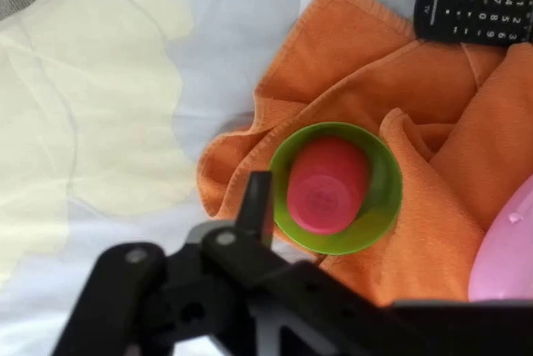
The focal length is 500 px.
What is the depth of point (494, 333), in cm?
8.8
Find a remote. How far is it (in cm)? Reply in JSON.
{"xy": [527, 18], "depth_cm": 44.5}
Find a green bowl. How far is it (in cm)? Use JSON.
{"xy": [383, 217], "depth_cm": 44.3}
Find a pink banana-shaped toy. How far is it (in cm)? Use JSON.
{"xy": [517, 223], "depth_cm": 37.5}
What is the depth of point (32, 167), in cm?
45.7
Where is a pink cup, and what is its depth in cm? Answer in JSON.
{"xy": [325, 185], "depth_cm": 39.4}
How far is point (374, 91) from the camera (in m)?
0.456
